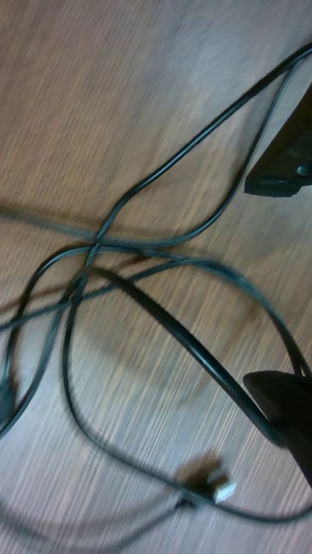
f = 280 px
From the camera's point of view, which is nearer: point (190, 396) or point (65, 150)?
point (65, 150)
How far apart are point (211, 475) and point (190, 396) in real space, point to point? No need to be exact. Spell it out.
two inches
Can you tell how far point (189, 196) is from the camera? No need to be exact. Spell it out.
six inches
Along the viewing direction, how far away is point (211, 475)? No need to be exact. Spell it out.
seven inches
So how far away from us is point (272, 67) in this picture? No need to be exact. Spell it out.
six inches
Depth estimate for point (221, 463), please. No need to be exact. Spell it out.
seven inches
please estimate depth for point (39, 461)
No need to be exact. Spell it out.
six inches
